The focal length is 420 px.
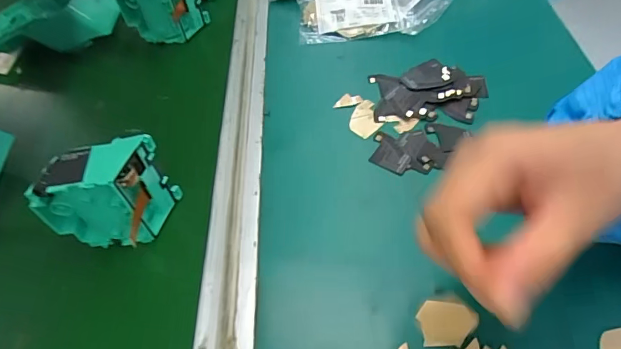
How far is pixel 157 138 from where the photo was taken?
507 millimetres

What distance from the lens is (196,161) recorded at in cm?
53.0

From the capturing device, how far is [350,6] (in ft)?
1.468

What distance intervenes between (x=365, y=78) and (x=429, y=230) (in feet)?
0.819

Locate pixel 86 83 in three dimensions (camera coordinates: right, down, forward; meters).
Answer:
(-0.260, -0.106, 0.493)

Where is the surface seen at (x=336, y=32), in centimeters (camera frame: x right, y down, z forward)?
(2.7, -14.7, 44.0)

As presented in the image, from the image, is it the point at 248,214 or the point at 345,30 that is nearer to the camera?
the point at 248,214

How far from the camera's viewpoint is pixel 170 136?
50.7 centimetres

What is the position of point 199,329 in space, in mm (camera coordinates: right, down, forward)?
(-71, 100, 273)

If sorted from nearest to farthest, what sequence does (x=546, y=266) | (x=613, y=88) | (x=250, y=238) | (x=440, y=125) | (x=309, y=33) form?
(x=546, y=266) < (x=613, y=88) < (x=250, y=238) < (x=440, y=125) < (x=309, y=33)

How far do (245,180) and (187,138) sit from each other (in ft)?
0.674

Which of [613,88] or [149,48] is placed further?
[149,48]

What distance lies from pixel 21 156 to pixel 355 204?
0.652 m

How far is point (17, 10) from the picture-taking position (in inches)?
20.24

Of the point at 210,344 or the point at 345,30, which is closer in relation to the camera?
the point at 210,344

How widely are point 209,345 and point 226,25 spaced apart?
0.398 meters

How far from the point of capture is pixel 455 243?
0.171 metres

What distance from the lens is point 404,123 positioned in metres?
0.360

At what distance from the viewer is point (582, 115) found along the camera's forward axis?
0.246 meters

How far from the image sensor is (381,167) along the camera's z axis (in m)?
0.336

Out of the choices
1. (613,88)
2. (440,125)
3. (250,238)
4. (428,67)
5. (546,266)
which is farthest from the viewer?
(428,67)

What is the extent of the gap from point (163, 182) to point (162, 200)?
0.049 ft

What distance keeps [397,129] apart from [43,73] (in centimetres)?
41.0
